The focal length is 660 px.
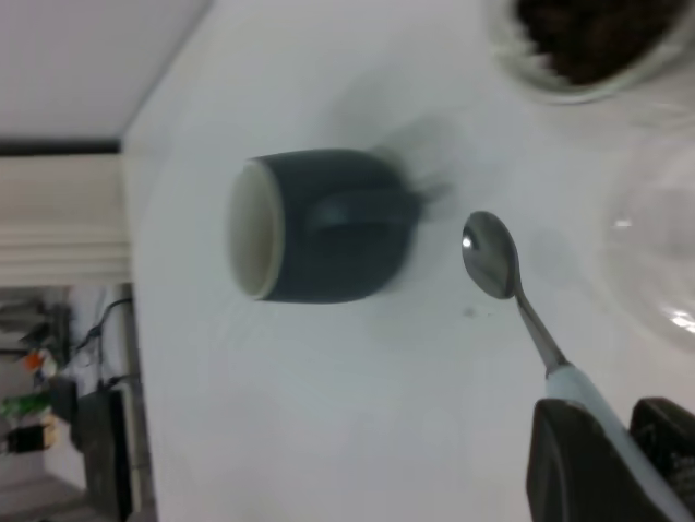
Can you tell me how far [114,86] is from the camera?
31.27 inches

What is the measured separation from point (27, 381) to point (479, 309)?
8.670 feet

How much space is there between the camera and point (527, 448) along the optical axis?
12.68 inches

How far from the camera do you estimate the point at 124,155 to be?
94.1 cm

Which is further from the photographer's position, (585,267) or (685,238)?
(585,267)

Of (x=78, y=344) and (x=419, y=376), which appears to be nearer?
(x=419, y=376)

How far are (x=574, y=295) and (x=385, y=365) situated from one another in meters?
0.156

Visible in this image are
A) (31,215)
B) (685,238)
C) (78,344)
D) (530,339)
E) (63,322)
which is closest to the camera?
(685,238)

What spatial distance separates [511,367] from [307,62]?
0.280m

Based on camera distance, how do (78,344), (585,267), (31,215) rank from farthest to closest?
(78,344) > (31,215) > (585,267)

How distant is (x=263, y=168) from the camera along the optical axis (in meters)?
0.357

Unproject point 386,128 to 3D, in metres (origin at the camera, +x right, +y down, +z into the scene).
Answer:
(0.024, -0.082, 0.410)

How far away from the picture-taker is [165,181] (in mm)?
791

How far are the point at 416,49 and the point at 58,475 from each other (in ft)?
7.109

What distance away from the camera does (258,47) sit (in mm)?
562

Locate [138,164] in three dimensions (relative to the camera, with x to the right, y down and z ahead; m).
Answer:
(-0.277, -0.128, 0.883)

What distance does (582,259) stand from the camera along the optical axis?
291 millimetres

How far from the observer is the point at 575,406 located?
0.120m

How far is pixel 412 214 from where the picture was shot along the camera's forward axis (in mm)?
345

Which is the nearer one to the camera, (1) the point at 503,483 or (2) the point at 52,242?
(1) the point at 503,483

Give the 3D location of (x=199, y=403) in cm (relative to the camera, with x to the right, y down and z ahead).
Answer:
(-16.3, 15.6, 72.8)

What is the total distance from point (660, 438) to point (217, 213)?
57.7cm

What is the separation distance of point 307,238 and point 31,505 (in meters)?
2.819
